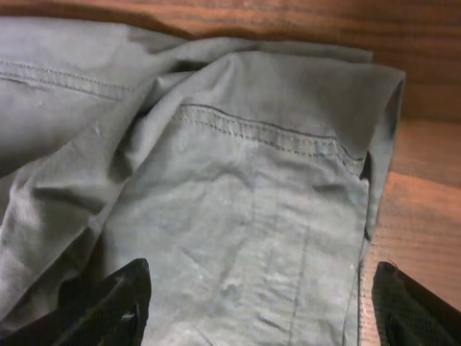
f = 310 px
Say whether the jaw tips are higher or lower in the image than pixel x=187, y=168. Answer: lower
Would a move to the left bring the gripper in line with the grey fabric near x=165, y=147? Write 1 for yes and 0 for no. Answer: 1
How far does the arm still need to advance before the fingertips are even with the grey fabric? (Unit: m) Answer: about 0.090 m
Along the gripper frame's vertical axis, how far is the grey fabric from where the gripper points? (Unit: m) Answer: 0.012 m up
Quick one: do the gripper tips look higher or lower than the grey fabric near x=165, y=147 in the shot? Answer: lower
